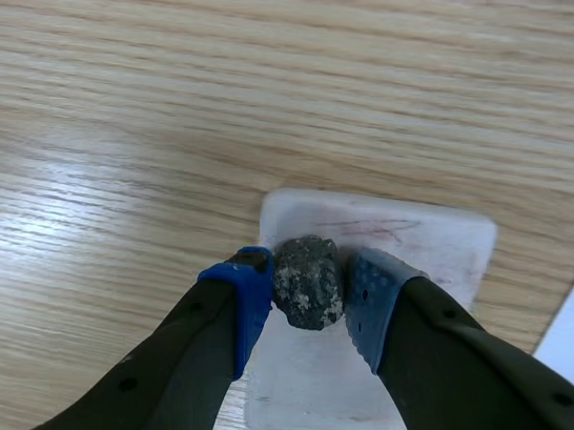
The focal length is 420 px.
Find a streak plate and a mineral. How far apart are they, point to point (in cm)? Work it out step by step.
Streak plate: at (423, 246), depth ~ 11.9 cm
Mineral: at (308, 274), depth ~ 12.7 cm
Gap across the image ~ 3.3 cm
Depth gap = 12.7 - 11.9 = 0.8 cm
Distance = sqrt(gap across the image**2 + depth gap**2) = sqrt(3.3**2 + 0.8**2) = 3.4 cm
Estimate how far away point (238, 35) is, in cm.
10.4
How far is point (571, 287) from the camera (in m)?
0.124
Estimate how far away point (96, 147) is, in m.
0.126
